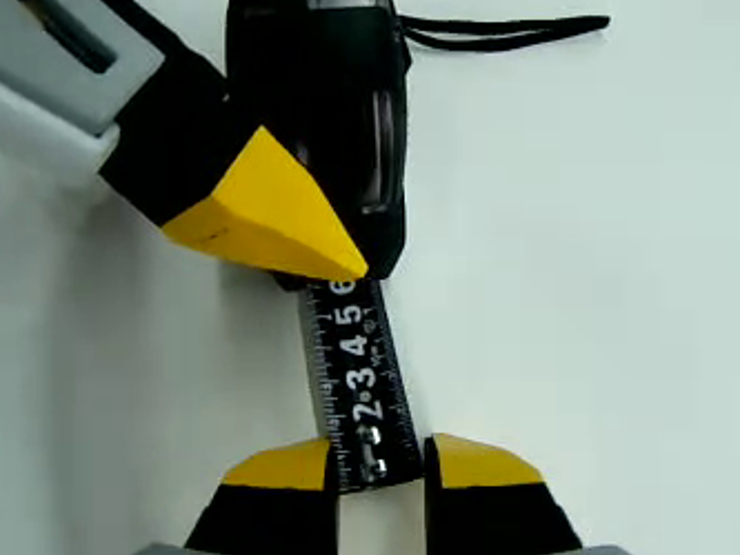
the tape measure at <321, 103> depth value	3.9 inches
depth to pixel <710, 391>	5.2 inches
sensor-to-pixel <47, 303> distance	5.8 inches
pixel <301, 167> camera depth	3.7 inches
pixel <661, 531> z distance from camera	4.5 inches
